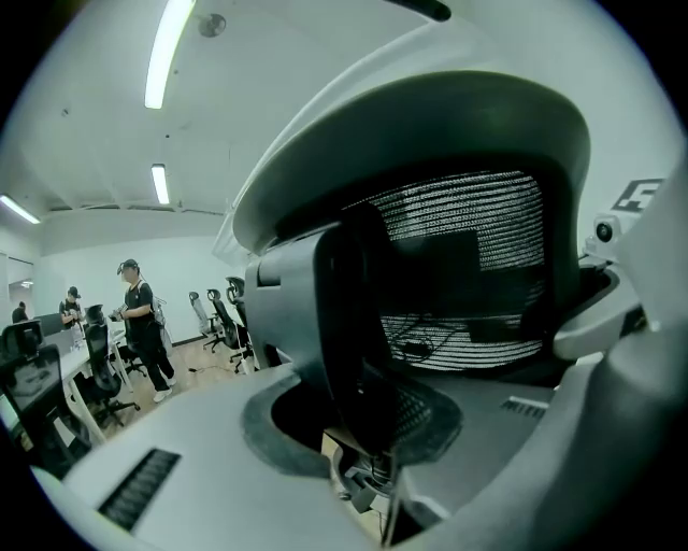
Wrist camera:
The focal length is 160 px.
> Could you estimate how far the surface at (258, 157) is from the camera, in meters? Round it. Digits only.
2.16
